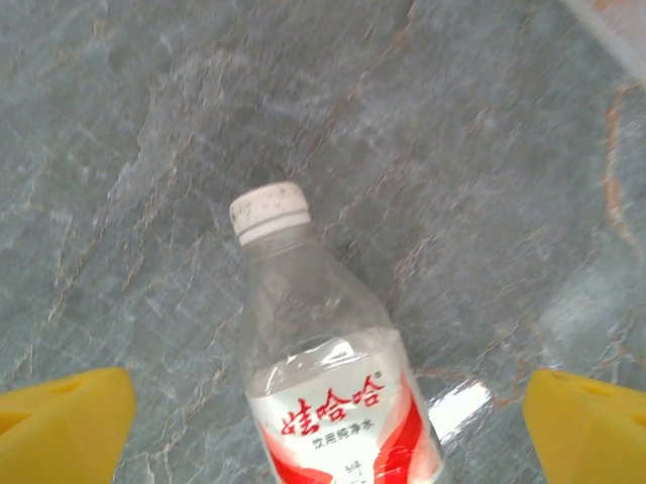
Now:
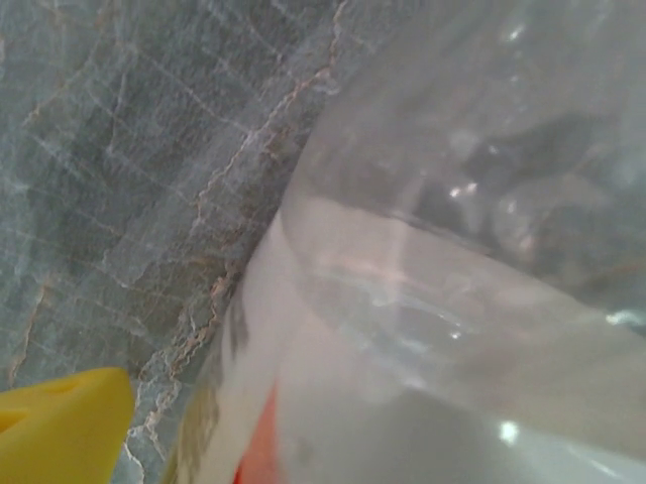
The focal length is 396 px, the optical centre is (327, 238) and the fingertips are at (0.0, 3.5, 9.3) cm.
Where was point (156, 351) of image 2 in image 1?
[178, 407]
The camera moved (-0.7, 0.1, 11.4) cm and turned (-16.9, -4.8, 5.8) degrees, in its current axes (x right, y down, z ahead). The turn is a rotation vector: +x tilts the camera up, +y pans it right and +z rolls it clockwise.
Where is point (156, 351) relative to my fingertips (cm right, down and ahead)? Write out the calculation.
Match in image 1: (178, 407)
Lens distortion: small
Without the rotation = (178, 407) rotated by (16.9, 4.8, -5.8) degrees = (235, 290)
Parallax in x = 235 - 156 = 79 px
Pixels from centre = 235 - 327 = -92 px
Depth = (focal length * move right - pixels from centre * move ahead) / parallax = (396 * (-0.7) - (-92) * 11.4) / 79 = (-277.2 - (-1048.8)) / 79 = 771.6 / 79 = 9.8 cm
Right of the camera = (x - centre x) * depth / focal length = (156 - 327) * 9.8 / 396 = -4.2 cm
Down from the camera = (y - centre y) * depth / focal length = (351 - 238) * 9.8 / 396 = 2.8 cm
From the fingertips = (right, down, depth) - fingertips = (-4.2, 2.8, 9.8) - (0.0, 3.5, 9.3) = (-4.2, -0.7, 0.5) cm
Between the fingers? maybe
